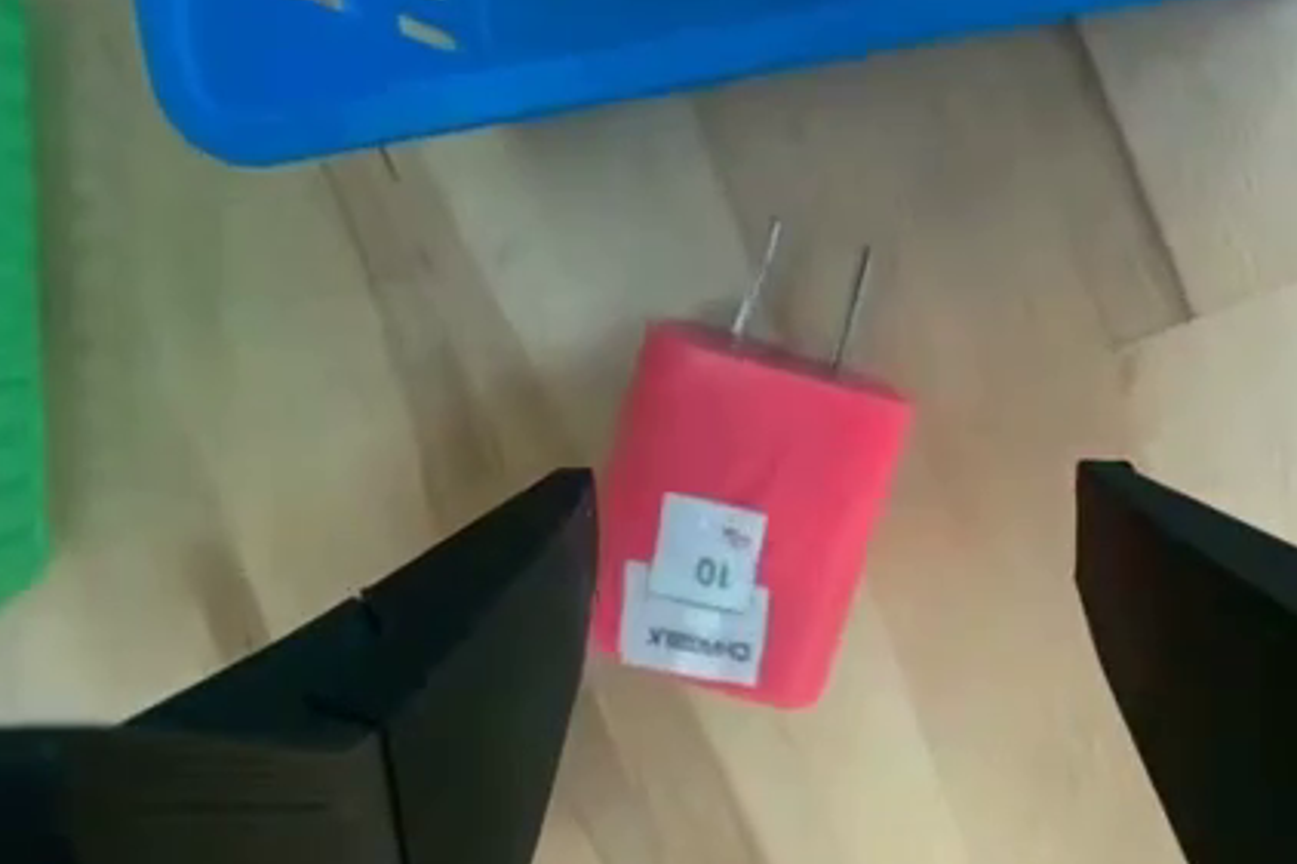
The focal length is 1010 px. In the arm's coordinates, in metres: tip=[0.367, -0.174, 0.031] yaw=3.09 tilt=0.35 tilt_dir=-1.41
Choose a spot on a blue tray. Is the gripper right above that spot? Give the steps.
Blue tray: at (800, 16)
Spot straight below the gripper: (859, 504)
Error right in the image ≈ -0.005 m
Error up in the image ≈ 0.048 m
Image right, in the arm's axes = (cos(yaw), sin(yaw)) = (cos(3.09), sin(3.09)) = (-0.999, 0.052)
Image up, in the arm's axes = (-sin(yaw), cos(yaw)) = (-0.052, -0.999)
Move = error right * image right + error up * image up = -0.005 * (-0.999, 0.052) + 0.048 * (-0.052, -0.999) = (0.002, -0.048) m
Goal = tip + move = (0.367, -0.174) + (0.002, -0.048) = (0.369, -0.222) m
Length of the move = sqrt(0.002^2 + (-0.048)^2) = 0.048 m
Lined up (within 0.02 m)? 0.048 >= 0.02, so no
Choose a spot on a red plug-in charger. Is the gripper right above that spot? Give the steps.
Red plug-in charger: at (751, 558)
Spot straight below the gripper: (859, 504)
Error right in the image ≈ -0.012 m
Error up in the image ≈ -0.006 m
Image right, in the arm's axes = (cos(yaw), sin(yaw)) = (cos(3.09), sin(3.09)) = (-0.999, 0.052)
Image up, in the arm's axes = (-sin(yaw), cos(yaw)) = (-0.052, -0.999)
Move = error right * image right + error up * image up = -0.012 * (-0.999, 0.052) + (-0.006) * (-0.052, -0.999) = (0.012, 0.005) m
Goal = tip + move = (0.367, -0.174) + (0.012, 0.005) = (0.379, -0.169) m
Length of the move = sqrt(0.012^2 + 0.005^2) = 0.013 m
Lined up (within 0.02 m)? 0.013 < 0.02, so yes
